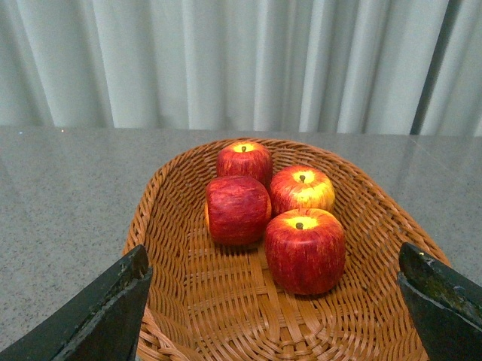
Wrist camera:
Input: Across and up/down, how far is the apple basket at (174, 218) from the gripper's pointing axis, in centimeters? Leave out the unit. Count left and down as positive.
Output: [7.8, 11.9]
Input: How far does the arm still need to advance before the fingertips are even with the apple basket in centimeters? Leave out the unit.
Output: 17.9
